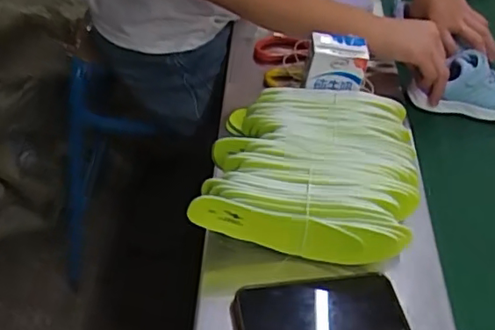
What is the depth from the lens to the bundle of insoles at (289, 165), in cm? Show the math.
Edges: (190, 203), (419, 202)
Real size parallel to the image plane ≈ 23.8 cm
Apparent size = √((419 − 190)² + (203 − 202)²) = 229 px
Focal length ≈ 570 px
Distance = focal length × real size / apparent size = 570 × 23.8 / 229 = 59.2 cm
